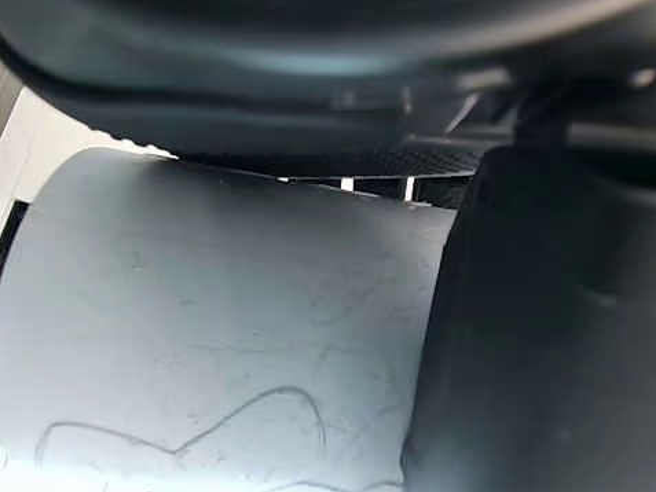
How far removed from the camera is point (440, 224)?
0.079 m

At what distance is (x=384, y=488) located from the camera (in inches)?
2.53

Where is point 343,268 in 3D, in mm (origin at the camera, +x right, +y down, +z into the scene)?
(3, 4, 72)

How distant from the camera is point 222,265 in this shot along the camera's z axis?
7.2 centimetres

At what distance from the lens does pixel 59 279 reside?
0.071 m

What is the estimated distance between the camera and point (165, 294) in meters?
0.070

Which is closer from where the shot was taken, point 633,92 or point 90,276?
point 633,92

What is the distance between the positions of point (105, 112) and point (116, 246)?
0.073 feet

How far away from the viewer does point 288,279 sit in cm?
7.1

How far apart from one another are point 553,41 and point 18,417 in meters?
0.097

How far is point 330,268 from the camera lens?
0.072 m

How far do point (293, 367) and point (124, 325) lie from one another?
0.030m

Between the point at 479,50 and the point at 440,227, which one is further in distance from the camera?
the point at 440,227

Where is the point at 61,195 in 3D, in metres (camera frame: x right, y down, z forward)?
(-0.049, -0.009, 0.077)

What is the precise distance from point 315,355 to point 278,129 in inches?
1.43

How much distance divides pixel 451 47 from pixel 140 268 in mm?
59

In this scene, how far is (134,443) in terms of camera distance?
66mm

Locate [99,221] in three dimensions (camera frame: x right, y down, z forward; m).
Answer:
(-0.041, -0.004, 0.075)

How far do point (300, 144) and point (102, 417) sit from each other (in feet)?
0.185

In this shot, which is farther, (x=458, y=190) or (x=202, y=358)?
(x=458, y=190)

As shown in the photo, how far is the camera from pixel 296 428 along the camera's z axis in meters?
0.064

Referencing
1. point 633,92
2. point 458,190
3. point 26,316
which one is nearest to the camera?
point 633,92

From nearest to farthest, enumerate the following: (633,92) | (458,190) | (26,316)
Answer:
1. (633,92)
2. (26,316)
3. (458,190)
